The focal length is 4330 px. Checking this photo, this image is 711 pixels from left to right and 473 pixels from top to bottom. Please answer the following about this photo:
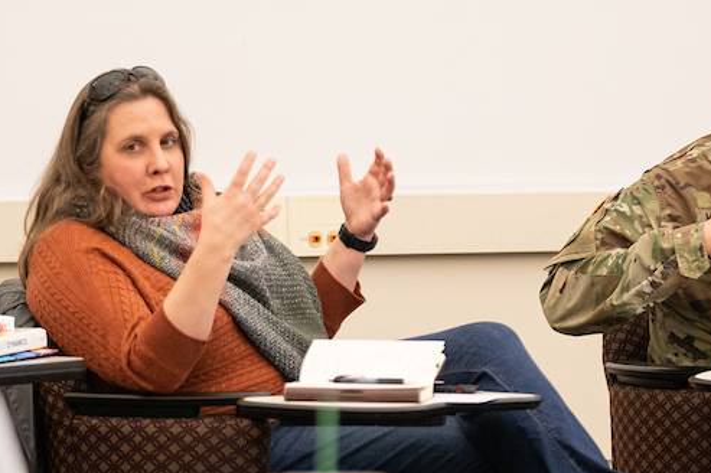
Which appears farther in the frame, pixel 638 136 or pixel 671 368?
pixel 638 136

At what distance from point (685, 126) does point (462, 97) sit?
0.59 meters

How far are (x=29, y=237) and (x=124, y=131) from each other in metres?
0.26

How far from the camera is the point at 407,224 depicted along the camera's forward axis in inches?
404

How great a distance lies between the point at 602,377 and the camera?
34.8 ft

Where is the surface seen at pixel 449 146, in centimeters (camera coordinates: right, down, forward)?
(22, -22, 1036)

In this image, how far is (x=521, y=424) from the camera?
7.19m

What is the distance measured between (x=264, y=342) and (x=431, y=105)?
273 cm

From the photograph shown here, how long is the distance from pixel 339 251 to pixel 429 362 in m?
1.49

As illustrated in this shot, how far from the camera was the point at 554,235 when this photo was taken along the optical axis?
408 inches

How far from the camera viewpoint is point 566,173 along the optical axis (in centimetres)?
1049

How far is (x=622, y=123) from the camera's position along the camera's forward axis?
10.5 m

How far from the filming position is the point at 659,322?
8.36 meters

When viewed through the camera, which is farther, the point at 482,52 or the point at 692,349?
the point at 482,52

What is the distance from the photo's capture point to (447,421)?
750 cm

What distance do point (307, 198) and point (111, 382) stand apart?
2.69 m

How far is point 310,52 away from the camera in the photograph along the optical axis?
33.4 feet

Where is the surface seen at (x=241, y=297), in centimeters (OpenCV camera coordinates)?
(-20, 11, 773)

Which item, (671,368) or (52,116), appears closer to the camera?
(671,368)

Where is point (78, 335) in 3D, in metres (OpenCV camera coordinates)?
(-0.47, 0.17, 7.38)

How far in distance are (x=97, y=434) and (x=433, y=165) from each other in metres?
3.26
